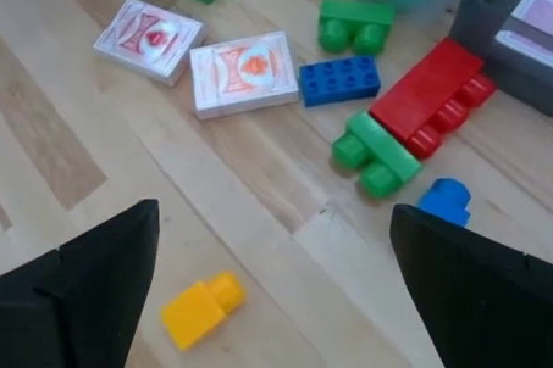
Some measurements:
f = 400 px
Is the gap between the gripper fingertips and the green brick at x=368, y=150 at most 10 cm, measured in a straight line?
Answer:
No.
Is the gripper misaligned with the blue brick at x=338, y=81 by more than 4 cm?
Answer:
Yes.
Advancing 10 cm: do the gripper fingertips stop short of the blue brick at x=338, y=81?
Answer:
Yes.
